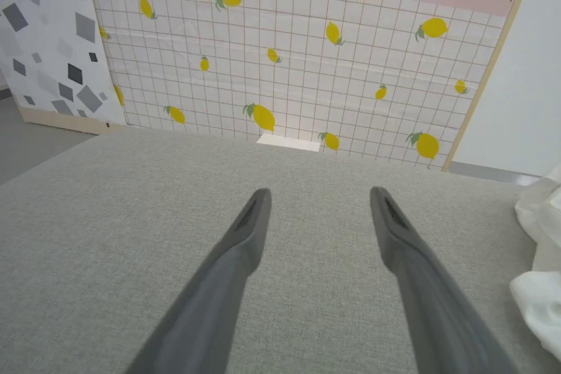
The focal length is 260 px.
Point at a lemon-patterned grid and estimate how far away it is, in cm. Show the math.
Position in the image: (336, 63)
Opposite edges: (107, 39), (476, 92)
Size in pixels = sqrt((476 - 107)**2 + (92 - 39)**2) = 373 px
Real size ~ 123.8 cm
Depth = focal length * real size / size in pixels = 260 * 123.8 / 373 = 86.3 cm
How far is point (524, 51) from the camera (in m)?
0.84
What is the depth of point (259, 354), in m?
0.17
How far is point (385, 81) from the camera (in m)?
0.81
